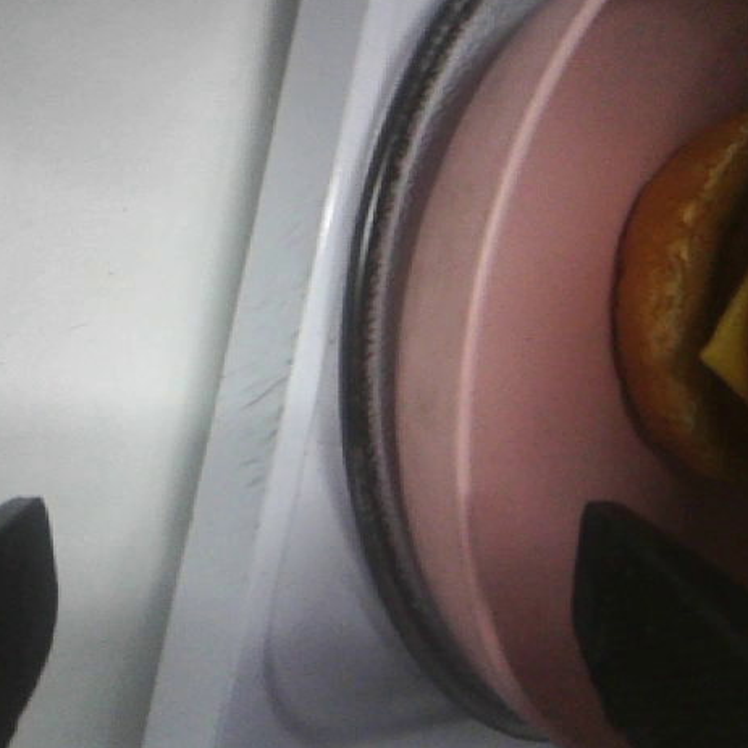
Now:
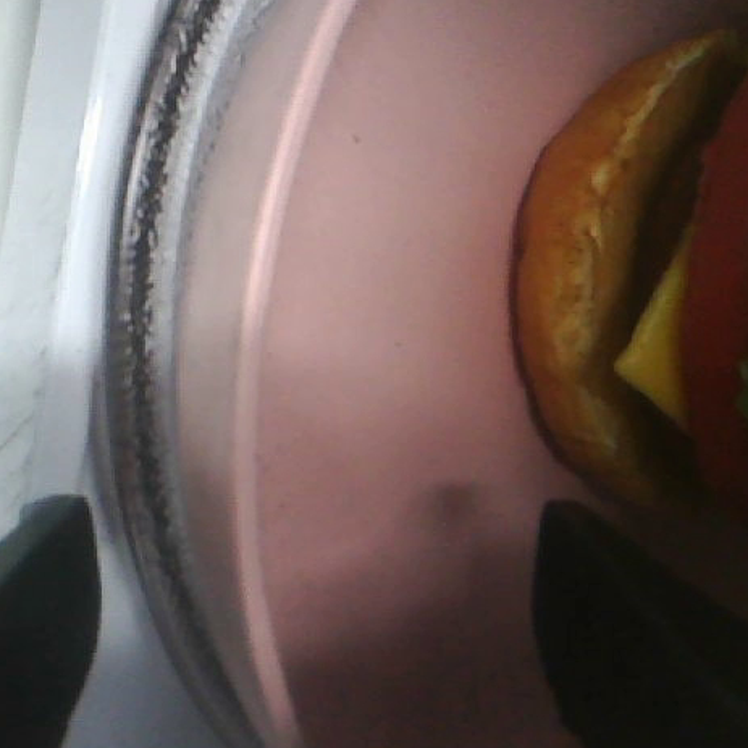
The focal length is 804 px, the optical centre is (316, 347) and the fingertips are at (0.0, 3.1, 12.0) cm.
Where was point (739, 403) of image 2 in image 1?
out of view
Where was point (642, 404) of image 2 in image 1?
[717, 389]
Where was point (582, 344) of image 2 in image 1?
[671, 342]
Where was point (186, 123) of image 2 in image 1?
[400, 180]
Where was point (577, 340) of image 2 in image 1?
[667, 339]
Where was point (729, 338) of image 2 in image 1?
out of view
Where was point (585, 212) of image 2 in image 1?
[677, 240]
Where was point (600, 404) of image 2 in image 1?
[683, 389]
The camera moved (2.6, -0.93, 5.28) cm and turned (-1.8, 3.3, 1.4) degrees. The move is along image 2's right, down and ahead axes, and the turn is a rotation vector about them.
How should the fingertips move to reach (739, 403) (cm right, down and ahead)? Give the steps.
Match in image 1: out of view, so can't triangulate
Estimated depth ~ 13.3 cm
Right of the camera = (x - centre x) * depth / focal length = (739 - 316) * 13.3 / 804 = 7.0 cm
Down from the camera = (y - centre y) * depth / focal length = (403 - 347) * 13.3 / 804 = 0.9 cm
From the fingertips = (right, down, depth) - fingertips = (7.0, 0.9, 13.3) - (0.0, 3.1, 12.0) = (7.0, -2.2, 1.3) cm
Between the fingers? no
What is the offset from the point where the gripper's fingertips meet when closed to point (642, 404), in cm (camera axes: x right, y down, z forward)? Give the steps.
Match in image 1: (717, 389)
Lens distortion: small
Corrected for the turn = (717, 389) rotated by (1.8, -3.3, -1.4) degrees = (661, 354)
Disparity in y = 354 - 404 = -50 px
Pixels from centre = 354 - 347 = 7 px
Depth = (focal length * move down - pixels from centre * move ahead) / disparity = (804 * (-0.93) - 7 * 5.28) / (-50) = (-747.72 - 36.96) / (-50) = -784.68 / (-50) = 15.7 cm
Right of the camera = (x - centre x) * depth / focal length = (642 - 316) * 15.7 / 804 = 6.4 cm
Down from the camera = (y - centre y) * depth / focal length = (404 - 347) * 15.7 / 804 = 1.1 cm
From the fingertips = (right, down, depth) - fingertips = (6.4, 1.1, 15.7) - (0.0, 3.1, 12.0) = (6.4, -2.0, 3.7) cm
Between the fingers? no
